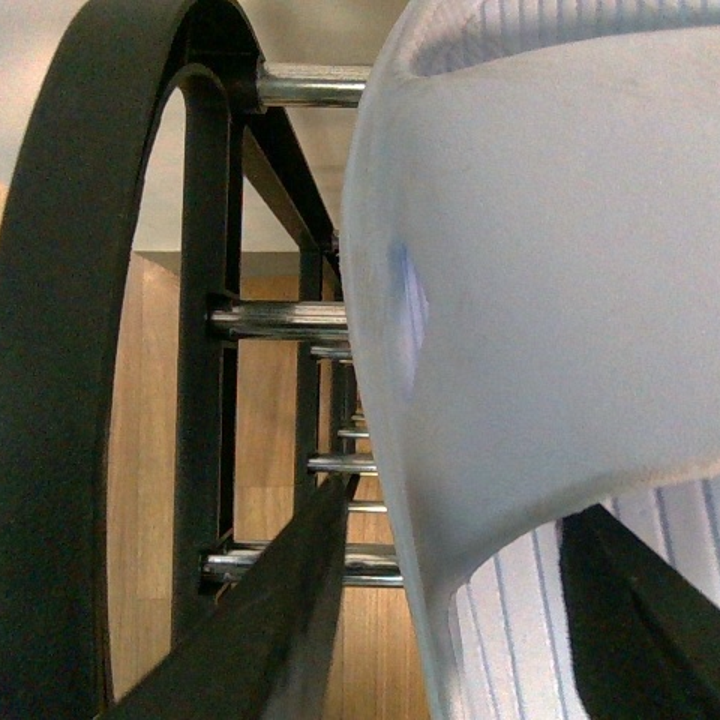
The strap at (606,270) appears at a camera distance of 8.5 cm.
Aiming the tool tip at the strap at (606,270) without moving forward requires 2.2 cm to the right and 3.9 cm up.
